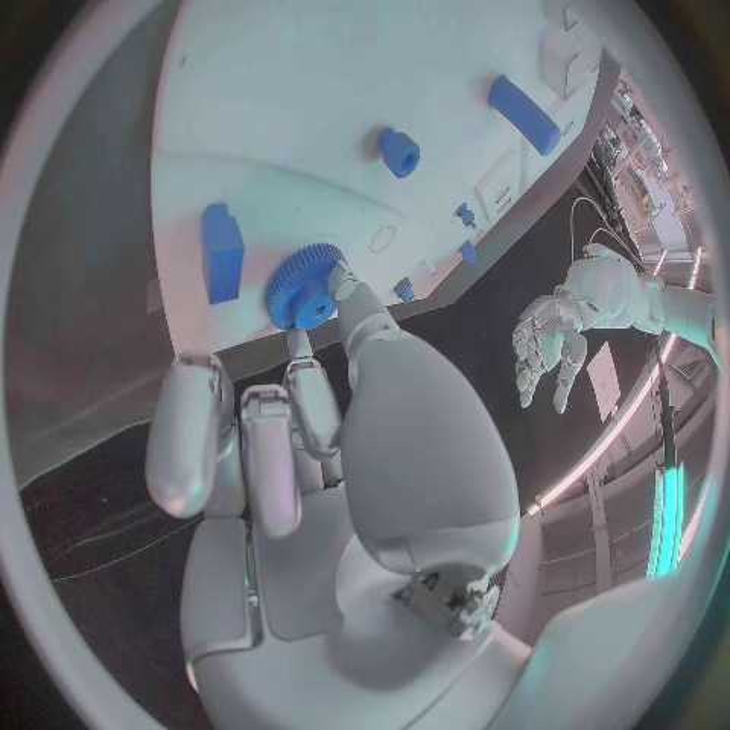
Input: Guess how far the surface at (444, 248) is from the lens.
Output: ~24.0 cm
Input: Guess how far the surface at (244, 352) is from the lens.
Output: ~16.1 cm
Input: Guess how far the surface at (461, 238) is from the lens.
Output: ~24.2 cm
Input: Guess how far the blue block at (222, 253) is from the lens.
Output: ~5.5 cm
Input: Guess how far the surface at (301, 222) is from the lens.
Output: ~9.6 cm
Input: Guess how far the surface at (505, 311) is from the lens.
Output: ~70.9 cm
